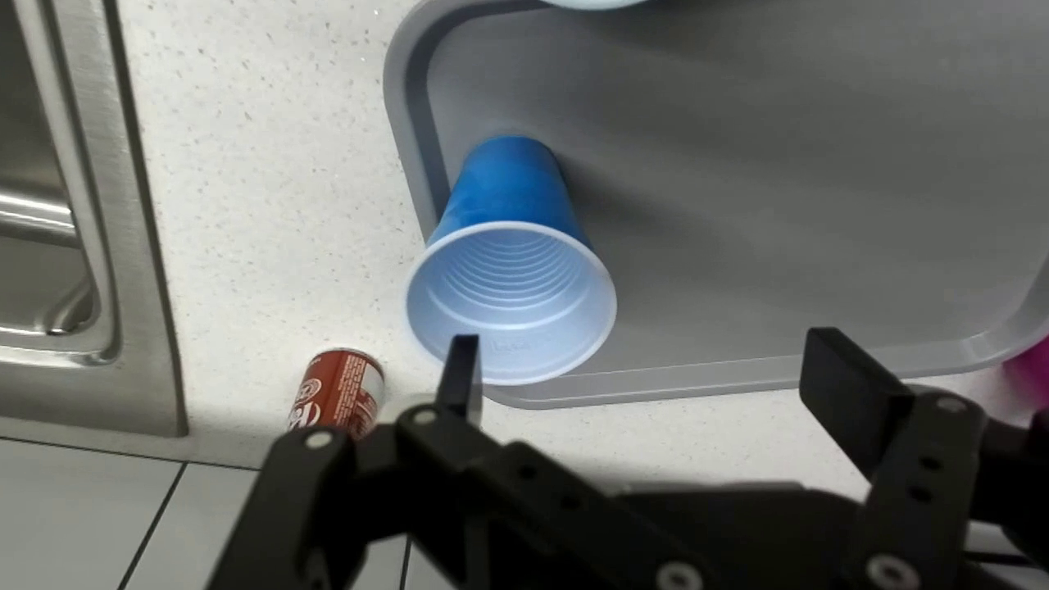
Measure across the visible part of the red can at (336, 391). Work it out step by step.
Physical size ≈ 5.9 cm
Edge pixels: (300, 386), (385, 399)
Size in the image = √((385 - 300)² + (399 - 386)²) = 86 px
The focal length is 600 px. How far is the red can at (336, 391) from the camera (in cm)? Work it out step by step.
Distance = focal length · physical size / size in the image = 600 · 5.9 / 86 = 41.2 cm
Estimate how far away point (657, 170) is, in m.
0.345
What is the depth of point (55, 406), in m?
0.477
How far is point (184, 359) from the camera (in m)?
0.446
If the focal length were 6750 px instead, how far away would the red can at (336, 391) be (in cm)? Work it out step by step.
Distance = focal length · physical size / size in the image = 6750 · 5.9 / 86 = 463.1 cm
